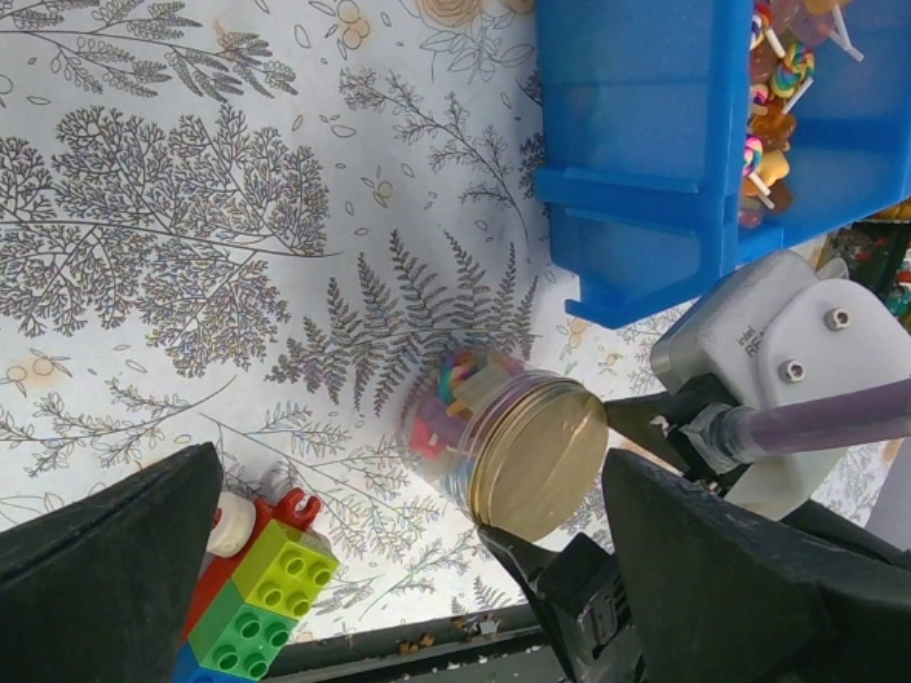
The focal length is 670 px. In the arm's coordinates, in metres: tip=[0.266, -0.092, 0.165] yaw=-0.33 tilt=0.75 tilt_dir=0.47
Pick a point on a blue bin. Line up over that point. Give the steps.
Blue bin: pixel (635, 154)
Spot straight below the gripper: (203, 309)
Offset right in the picture ≈ 0.172 m
Offset up in the picture ≈ 0.061 m
Picture right, in the arm's axes = (cos(yaw), sin(yaw)) = (cos(-0.33), sin(-0.33)) = (0.946, -0.324)
Picture up, in the arm's axes = (-sin(yaw), cos(yaw)) = (0.324, 0.946)
Move = offset right × picture right + offset up × picture up = 0.172 × (0.946, -0.324) + 0.061 × (0.324, 0.946) = (0.182, 0.002) m
Target = tip + move = (0.266, -0.092) + (0.182, 0.002) = (0.448, -0.090) m
Length of the move = √(0.182² + 0.002²) = 0.182 m
Lined up already (within 0.02 m)? 0.182 ≥ 0.02, so no
